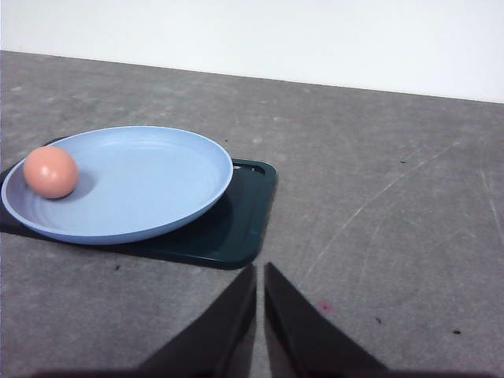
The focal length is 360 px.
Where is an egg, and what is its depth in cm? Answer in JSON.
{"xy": [50, 168], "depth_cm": 30.6}
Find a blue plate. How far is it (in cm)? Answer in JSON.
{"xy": [150, 179], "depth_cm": 36.0}
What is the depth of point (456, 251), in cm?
31.2
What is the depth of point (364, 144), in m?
0.479
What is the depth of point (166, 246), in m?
0.285
